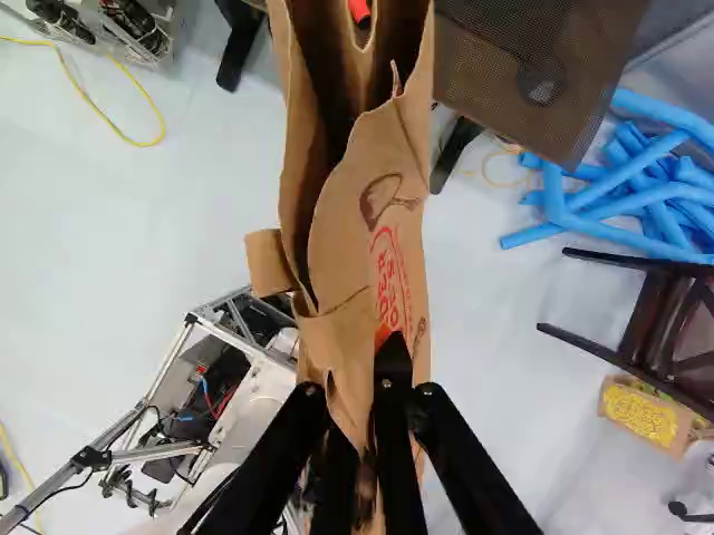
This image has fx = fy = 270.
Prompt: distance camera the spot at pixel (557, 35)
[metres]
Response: 0.452 m from the camera.

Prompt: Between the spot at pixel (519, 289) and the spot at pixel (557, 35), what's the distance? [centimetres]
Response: It's about 94.6 cm.

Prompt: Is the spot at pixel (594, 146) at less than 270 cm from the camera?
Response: yes

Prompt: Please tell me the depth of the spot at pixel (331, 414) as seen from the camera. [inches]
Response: About 4.5 in from the camera.

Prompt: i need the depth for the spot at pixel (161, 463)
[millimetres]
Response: It's 667 mm away.

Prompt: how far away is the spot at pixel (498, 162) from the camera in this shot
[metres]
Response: It's 1.096 m away.

